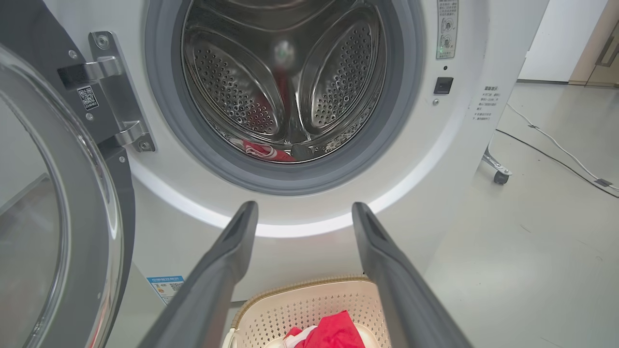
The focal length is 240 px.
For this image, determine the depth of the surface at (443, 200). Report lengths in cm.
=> 38.4
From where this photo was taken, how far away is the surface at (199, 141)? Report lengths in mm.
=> 299
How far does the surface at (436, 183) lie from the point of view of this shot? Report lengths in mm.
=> 362
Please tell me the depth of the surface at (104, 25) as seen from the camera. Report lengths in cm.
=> 21.8
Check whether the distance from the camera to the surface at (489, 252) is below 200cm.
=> Yes
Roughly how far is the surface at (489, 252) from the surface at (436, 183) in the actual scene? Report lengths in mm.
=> 455
